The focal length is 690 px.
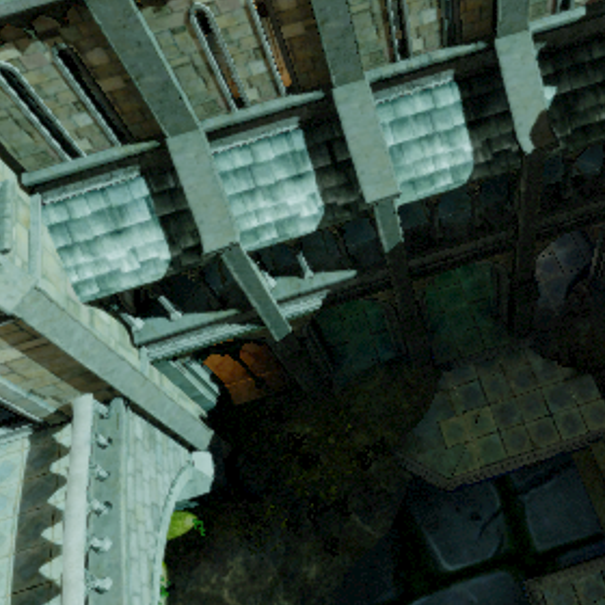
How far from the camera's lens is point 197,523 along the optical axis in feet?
67.5

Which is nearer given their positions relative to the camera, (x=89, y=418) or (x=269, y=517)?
(x=89, y=418)

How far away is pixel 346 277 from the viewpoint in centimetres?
1616

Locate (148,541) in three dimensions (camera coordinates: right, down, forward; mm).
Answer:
(-3071, 4763, 15647)

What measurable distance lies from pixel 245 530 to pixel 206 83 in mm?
13062

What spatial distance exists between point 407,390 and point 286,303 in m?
5.97

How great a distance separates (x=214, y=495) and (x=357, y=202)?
10.4 m

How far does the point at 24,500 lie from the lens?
1561 cm

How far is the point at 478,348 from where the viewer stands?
69.0 feet

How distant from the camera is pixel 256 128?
13233mm

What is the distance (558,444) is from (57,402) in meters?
13.1

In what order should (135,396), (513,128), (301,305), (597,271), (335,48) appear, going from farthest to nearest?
(597,271)
(301,305)
(135,396)
(513,128)
(335,48)

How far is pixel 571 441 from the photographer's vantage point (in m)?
19.5

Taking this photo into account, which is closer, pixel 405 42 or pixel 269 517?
pixel 405 42

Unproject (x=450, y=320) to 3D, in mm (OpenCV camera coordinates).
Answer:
(4724, 465, 21639)

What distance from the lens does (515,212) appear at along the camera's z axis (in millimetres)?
15616

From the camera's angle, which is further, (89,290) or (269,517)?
(269,517)

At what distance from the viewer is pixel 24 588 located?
1460 cm

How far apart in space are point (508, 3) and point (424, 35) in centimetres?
161

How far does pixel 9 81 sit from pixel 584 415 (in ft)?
55.0

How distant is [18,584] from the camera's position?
14.7m

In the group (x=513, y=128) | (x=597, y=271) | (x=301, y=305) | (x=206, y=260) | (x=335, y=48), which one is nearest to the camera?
(x=335, y=48)

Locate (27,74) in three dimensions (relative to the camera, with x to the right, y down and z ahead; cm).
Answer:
(-439, -374, 1122)
